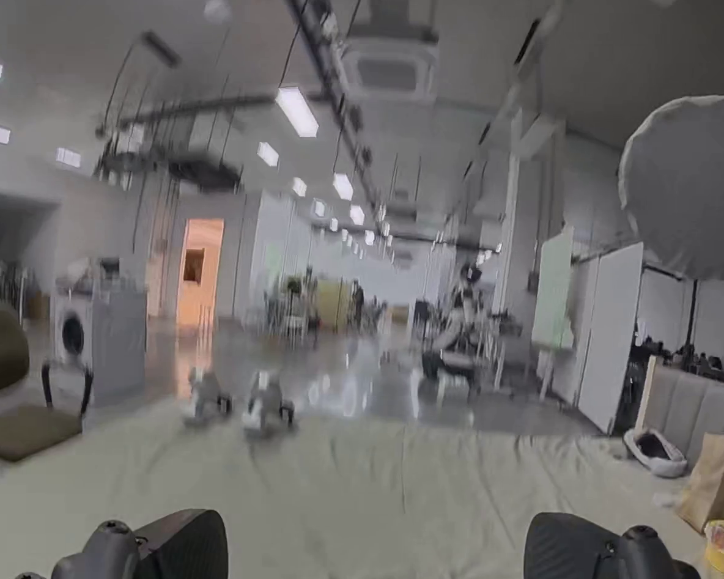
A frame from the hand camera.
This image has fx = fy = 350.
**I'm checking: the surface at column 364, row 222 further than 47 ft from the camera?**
No.

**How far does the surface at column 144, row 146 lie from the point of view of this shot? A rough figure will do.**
Estimated at 20 ft.

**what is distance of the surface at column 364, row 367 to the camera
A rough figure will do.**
Somewhere near 15 ft.

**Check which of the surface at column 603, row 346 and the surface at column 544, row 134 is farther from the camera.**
The surface at column 544, row 134 is the more distant one.

